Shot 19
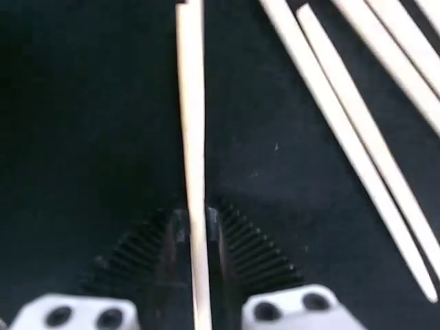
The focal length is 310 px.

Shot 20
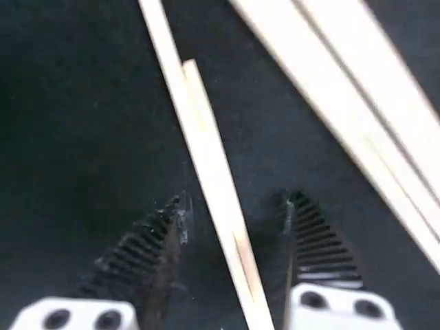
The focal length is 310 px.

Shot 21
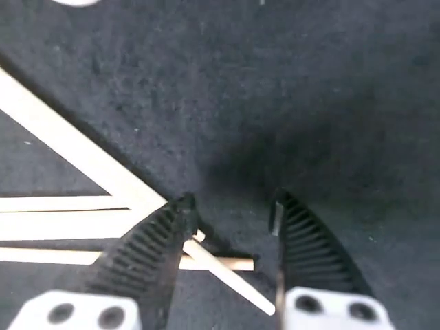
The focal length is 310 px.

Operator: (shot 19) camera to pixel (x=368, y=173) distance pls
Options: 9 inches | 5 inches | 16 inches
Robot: 5 inches
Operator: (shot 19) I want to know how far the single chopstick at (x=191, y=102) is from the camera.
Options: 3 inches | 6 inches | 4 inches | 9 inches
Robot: 4 inches
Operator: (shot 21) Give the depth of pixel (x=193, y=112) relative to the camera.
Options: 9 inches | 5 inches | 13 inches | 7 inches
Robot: 5 inches
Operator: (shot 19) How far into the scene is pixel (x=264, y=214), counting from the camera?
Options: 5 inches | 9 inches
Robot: 5 inches
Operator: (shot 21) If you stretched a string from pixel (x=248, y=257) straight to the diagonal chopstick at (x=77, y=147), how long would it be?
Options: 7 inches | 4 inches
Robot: 4 inches
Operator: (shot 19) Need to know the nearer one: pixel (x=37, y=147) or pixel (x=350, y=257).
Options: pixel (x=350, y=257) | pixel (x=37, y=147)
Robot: pixel (x=37, y=147)
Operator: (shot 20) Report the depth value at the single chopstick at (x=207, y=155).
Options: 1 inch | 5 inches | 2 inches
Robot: 5 inches
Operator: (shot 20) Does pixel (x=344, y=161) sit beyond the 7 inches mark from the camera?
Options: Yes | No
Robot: No
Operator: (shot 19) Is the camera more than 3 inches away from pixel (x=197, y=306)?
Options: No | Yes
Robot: Yes
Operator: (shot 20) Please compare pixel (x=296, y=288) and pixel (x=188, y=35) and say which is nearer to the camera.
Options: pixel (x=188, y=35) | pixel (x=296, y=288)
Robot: pixel (x=296, y=288)
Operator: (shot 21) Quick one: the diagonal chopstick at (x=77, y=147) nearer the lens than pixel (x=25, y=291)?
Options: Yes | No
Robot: Yes
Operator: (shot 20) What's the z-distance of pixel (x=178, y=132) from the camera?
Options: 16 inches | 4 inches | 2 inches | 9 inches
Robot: 4 inches
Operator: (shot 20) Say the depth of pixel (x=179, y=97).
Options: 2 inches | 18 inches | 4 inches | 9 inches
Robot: 4 inches
